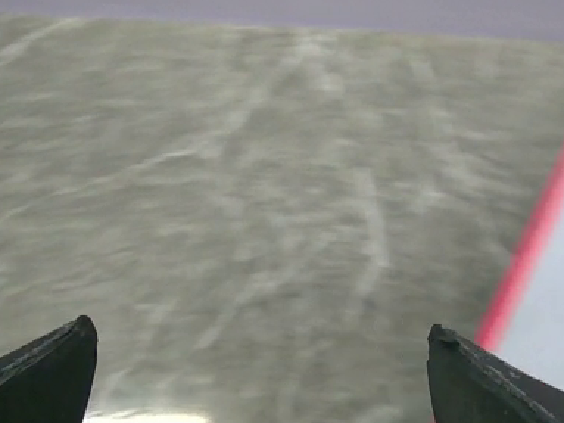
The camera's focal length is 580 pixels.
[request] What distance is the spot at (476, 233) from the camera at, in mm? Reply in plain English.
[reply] The spot at (476, 233) appears at a camera distance of 539 mm.
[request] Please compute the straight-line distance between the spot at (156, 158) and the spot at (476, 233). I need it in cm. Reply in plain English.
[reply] A straight line from the spot at (156, 158) to the spot at (476, 233) would be 30.4 cm long.
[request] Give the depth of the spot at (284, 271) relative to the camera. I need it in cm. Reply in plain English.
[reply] The camera is separated from the spot at (284, 271) by 49.8 cm.
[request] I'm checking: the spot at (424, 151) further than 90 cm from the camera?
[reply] Nope
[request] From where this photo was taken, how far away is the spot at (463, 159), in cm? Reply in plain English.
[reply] The spot at (463, 159) is at a depth of 57.4 cm.
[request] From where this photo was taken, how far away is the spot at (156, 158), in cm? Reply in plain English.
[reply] The camera is separated from the spot at (156, 158) by 53.2 cm.
